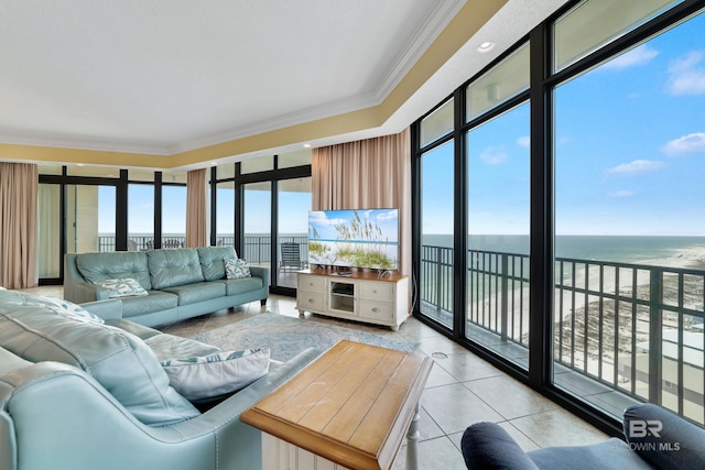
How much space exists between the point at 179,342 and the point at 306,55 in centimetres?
261

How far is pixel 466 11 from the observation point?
2039 millimetres

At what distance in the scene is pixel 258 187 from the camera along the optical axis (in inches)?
219

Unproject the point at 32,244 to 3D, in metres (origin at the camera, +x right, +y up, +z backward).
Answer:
(-6.05, -0.19, -5.66)

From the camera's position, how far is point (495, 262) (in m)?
3.23

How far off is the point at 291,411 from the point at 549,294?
193 centimetres

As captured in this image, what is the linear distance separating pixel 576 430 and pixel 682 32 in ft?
7.17

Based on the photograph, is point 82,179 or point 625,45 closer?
point 625,45

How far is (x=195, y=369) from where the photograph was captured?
1044mm

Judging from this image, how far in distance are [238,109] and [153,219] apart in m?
3.78

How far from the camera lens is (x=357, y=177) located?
4.31 meters

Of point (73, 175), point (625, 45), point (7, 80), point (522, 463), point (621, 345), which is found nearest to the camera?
point (522, 463)

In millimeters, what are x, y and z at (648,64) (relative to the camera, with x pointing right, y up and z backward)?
(1662, 959, -1685)

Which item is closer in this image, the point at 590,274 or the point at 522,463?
the point at 522,463

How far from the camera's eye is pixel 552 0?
1755 mm

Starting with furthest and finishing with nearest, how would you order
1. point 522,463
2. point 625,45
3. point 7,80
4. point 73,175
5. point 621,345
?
point 73,175 → point 7,80 → point 621,345 → point 625,45 → point 522,463

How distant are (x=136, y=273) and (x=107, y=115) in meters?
2.37

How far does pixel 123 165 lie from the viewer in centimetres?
569

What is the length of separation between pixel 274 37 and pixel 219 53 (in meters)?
0.61

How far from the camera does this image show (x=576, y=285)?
235 centimetres

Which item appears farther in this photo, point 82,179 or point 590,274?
point 82,179

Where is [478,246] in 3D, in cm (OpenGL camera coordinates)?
(138, -12, -328)

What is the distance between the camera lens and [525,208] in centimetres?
234
